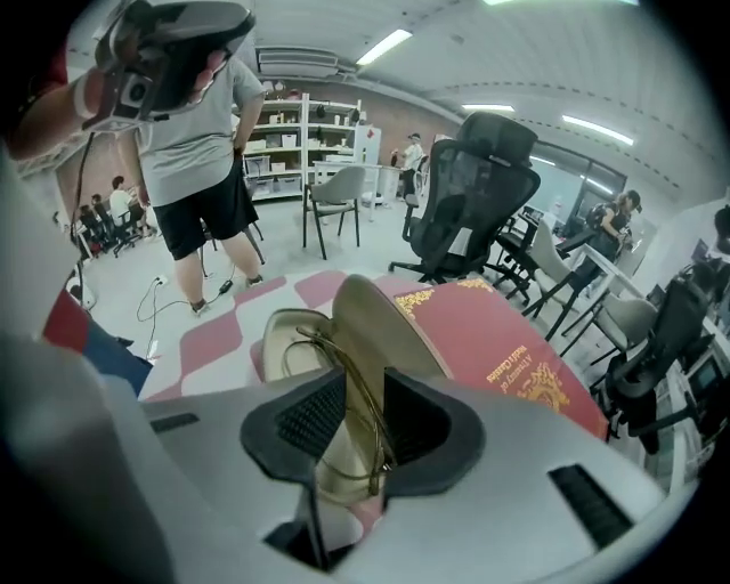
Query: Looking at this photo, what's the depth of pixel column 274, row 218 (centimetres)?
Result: Approx. 226.4cm
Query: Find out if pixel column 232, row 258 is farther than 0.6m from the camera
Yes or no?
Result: Yes
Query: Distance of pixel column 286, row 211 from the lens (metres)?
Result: Approx. 2.511m
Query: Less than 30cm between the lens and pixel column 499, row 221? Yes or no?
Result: No
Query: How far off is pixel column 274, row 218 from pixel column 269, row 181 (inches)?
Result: Approx. 41.4in
